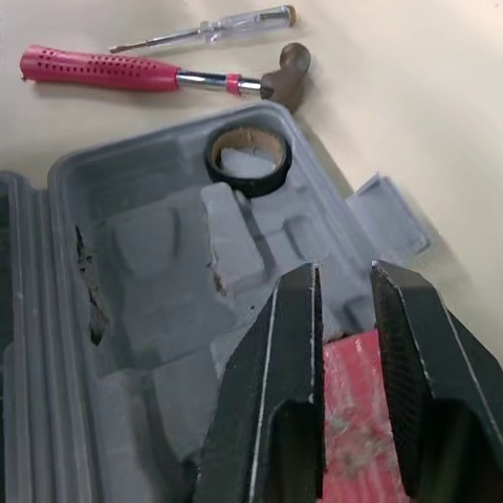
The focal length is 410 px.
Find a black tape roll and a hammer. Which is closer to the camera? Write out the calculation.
Black tape roll: at (240, 136), depth ≈ 21.0 cm
Hammer: at (43, 63), depth ≈ 24.8 cm
Depths: 21.0 < 24.8
Closer: black tape roll
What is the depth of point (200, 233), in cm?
18.6
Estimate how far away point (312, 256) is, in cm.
17.8
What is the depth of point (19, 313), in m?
0.15
